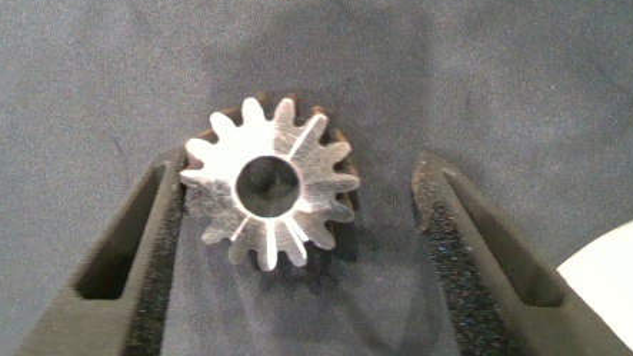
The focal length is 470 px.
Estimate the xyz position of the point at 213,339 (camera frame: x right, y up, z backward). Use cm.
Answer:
(-3.3, -5.2, -14.5)

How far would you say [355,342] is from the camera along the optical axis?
0.146 m

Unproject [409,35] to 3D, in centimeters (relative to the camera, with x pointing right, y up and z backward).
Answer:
(2.4, 3.8, -12.7)

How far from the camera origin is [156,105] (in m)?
0.128

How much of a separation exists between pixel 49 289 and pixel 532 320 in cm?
13.6

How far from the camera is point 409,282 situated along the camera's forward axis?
0.142 metres

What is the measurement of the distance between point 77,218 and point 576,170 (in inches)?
5.71

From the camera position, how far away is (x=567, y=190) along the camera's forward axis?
13.7cm

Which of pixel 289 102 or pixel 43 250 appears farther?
pixel 43 250

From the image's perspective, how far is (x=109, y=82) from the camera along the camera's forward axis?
127 mm

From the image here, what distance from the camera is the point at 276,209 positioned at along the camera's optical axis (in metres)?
0.121

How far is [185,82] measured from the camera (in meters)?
0.127

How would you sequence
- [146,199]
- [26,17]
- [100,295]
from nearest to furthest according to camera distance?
1. [100,295]
2. [146,199]
3. [26,17]

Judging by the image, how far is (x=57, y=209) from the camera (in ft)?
0.440

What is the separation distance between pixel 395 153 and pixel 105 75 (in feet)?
0.279

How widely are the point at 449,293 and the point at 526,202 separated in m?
0.049

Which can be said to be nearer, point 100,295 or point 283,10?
point 100,295

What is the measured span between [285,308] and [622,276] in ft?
0.309

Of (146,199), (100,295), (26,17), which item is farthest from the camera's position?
(26,17)

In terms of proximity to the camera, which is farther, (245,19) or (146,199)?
(245,19)

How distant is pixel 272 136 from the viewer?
0.114m

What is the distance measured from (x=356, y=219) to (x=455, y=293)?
0.043m

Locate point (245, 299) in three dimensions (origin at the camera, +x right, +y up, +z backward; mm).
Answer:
(-22, -38, -142)
